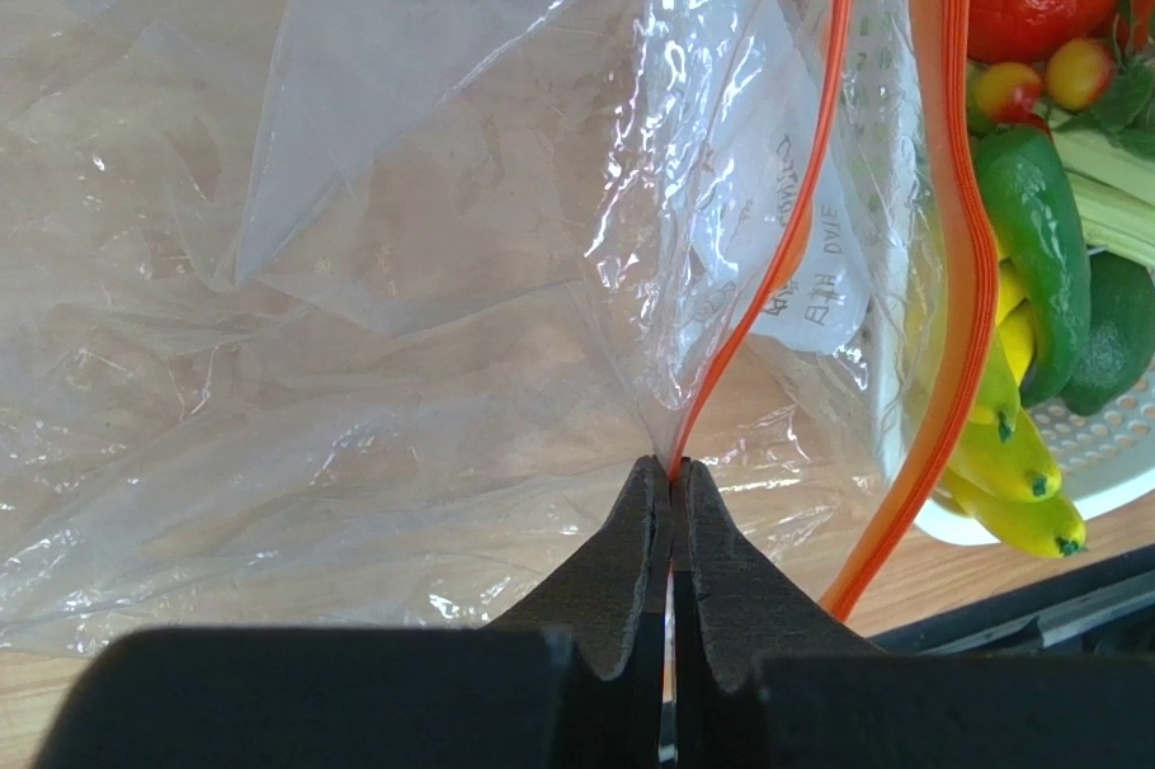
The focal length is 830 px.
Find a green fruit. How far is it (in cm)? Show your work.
Pixel: (1125, 311)
Edge pixels: (1099, 411), (1132, 263)
Size in pixels = √((1132 − 1099)² + (411 − 263)²) = 152 px
Real size ≈ 7.2 cm
Distance from the camera = focal length × real size ÷ size in pixels = 830 × 7.2 ÷ 152 = 39.3 cm
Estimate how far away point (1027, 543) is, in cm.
26.8
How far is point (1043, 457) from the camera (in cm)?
26.2
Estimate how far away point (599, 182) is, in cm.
28.9
